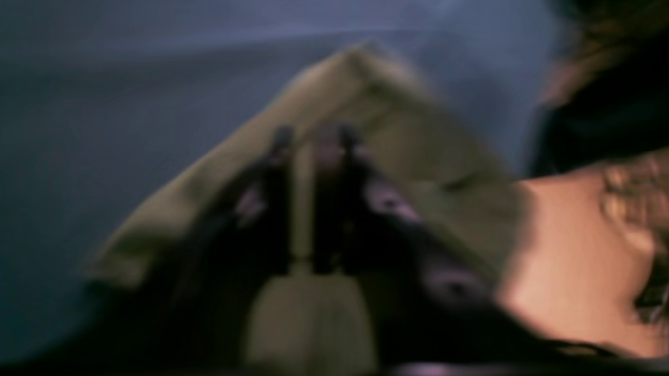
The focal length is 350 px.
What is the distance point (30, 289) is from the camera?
16.6 centimetres

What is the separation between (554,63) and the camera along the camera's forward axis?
409 mm

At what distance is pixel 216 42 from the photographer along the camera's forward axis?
0.247 m

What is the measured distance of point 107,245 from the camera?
185mm

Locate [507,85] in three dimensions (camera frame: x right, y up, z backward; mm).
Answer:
(177, 105, -364)

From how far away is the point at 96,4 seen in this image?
21.4 centimetres

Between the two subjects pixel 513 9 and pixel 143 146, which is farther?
pixel 513 9

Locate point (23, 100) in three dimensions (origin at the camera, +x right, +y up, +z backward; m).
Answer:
(-0.177, 0.050, -0.185)

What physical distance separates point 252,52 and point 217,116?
62 mm

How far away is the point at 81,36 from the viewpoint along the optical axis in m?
0.206

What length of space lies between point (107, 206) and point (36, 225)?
0.034m

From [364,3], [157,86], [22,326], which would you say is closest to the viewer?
[22,326]

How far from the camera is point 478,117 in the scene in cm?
33.5

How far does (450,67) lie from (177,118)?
0.251 meters

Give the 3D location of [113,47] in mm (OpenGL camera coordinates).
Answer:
(-143, 91, -214)

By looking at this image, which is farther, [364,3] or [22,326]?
[364,3]

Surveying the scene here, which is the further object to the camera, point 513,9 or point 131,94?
point 513,9

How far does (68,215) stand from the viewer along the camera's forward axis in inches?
7.16

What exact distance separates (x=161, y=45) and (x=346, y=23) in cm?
15.6

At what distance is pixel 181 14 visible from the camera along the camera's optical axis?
9.45 inches

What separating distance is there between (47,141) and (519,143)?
382mm

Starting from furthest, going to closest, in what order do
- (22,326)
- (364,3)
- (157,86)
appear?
(364,3) > (157,86) > (22,326)

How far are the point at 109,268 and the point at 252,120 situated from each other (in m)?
0.123
